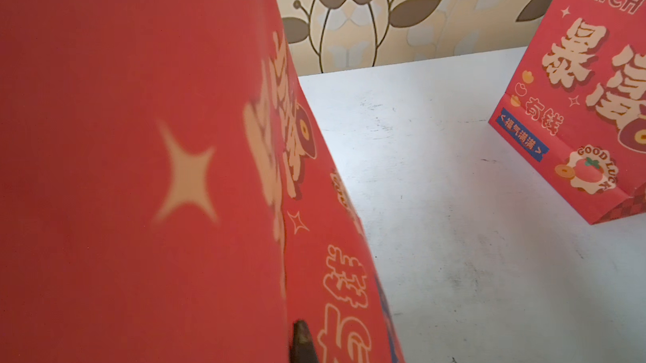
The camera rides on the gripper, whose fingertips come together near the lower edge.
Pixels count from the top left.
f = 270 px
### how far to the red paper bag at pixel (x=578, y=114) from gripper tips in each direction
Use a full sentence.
The move that takes the tool tip to the red paper bag at pixel (x=578, y=114), in its own frame, is 35.2 cm to the right, 1.6 cm up and 27.0 cm forward.

